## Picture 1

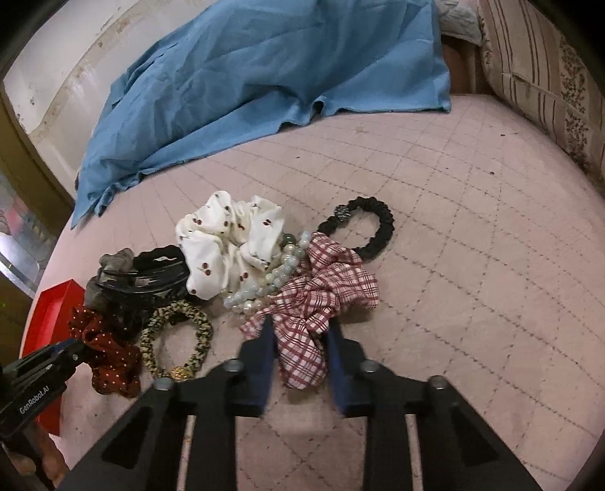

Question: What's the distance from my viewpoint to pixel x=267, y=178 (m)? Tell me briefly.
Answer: It's roughly 0.242 m from the lens.

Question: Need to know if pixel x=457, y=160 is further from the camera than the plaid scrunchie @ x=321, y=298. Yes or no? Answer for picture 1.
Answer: Yes.

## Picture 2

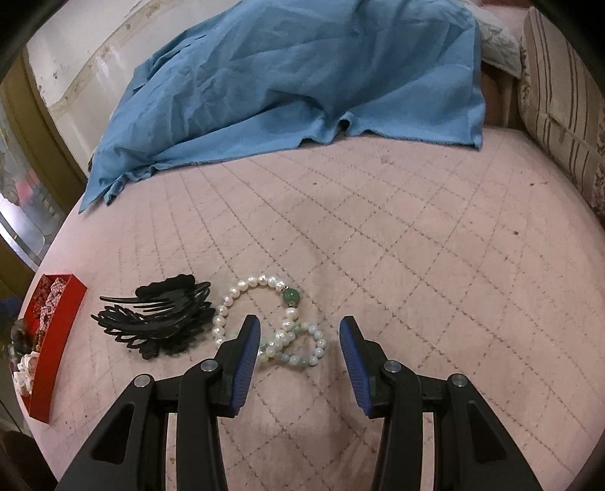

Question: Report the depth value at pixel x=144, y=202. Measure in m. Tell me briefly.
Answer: Maybe 0.342 m.

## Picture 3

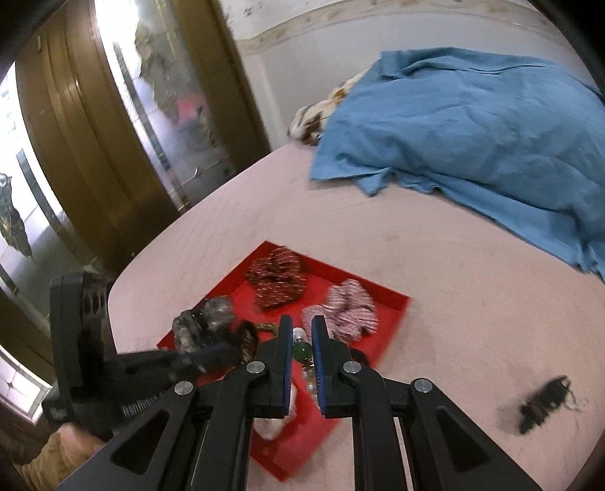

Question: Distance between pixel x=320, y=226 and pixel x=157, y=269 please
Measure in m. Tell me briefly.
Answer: That's roughly 0.373 m.

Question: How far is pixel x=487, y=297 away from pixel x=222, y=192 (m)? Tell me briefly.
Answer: Close to 0.689 m.

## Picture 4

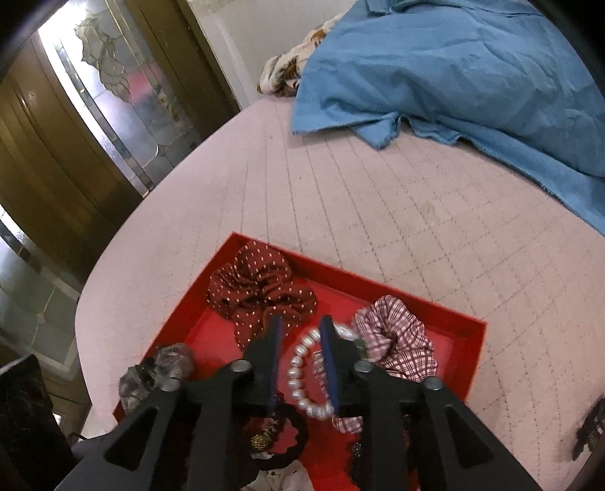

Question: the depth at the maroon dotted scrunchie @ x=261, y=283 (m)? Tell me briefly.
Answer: The camera is 0.187 m from the maroon dotted scrunchie @ x=261, y=283.

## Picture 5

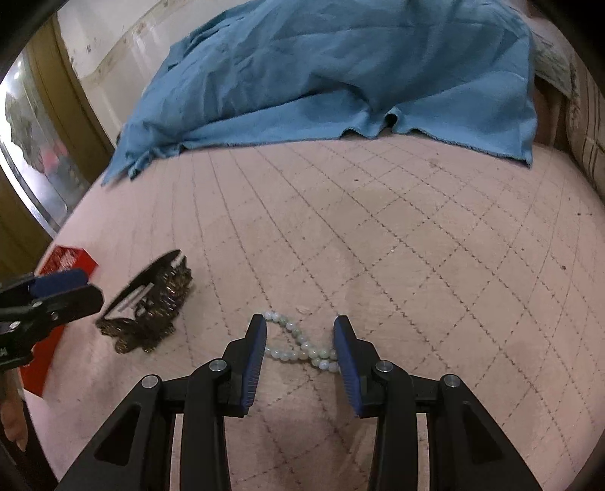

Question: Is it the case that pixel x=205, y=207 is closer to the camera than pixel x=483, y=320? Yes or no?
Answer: No.

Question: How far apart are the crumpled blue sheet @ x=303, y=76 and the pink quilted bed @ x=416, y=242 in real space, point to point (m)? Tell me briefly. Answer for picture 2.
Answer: Around 0.296 m.

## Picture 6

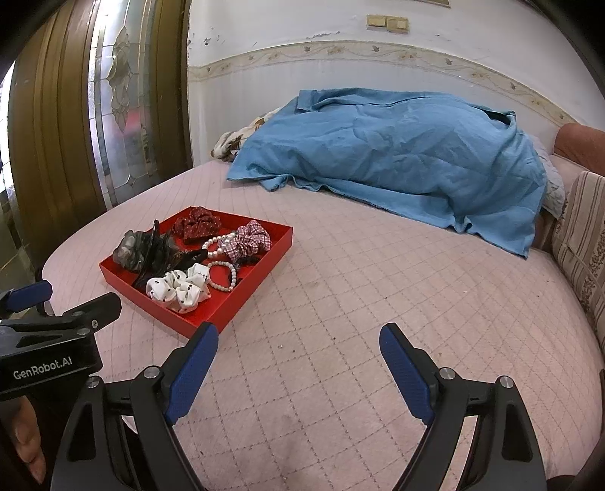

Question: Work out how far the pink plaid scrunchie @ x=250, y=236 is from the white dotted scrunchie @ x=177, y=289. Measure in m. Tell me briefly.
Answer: I get 0.147 m.

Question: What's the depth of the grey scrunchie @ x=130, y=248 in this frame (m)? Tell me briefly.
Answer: 0.278 m from the camera.

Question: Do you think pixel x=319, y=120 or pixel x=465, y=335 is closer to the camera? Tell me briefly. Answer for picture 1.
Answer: Pixel x=465, y=335 is closest.

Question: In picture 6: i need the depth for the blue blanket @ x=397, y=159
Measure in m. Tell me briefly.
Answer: The blue blanket @ x=397, y=159 sits about 0.525 m away.

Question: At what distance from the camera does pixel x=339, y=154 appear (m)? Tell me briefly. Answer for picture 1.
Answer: Maybe 0.231 m.

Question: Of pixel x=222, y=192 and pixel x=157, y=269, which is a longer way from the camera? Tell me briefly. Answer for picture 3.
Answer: That would be pixel x=222, y=192.

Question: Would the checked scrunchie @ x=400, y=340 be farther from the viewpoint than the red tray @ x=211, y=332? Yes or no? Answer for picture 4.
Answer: No.

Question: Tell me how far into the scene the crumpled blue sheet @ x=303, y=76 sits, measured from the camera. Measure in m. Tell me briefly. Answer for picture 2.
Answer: The camera is 0.268 m from the crumpled blue sheet @ x=303, y=76.

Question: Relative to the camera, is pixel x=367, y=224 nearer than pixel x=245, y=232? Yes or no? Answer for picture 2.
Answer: Yes.

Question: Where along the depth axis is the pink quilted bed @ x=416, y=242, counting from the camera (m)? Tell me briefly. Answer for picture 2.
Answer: Close to 0.165 m.

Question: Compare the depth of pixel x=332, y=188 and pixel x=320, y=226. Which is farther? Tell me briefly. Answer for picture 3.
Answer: pixel x=332, y=188

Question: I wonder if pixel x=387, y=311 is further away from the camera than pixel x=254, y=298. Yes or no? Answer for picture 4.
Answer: No.

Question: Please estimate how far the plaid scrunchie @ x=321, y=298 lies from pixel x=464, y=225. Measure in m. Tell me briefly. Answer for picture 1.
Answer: I'd say 0.122 m.

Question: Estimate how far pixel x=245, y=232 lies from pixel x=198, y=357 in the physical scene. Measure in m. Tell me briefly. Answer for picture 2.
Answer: They're about 0.123 m apart.

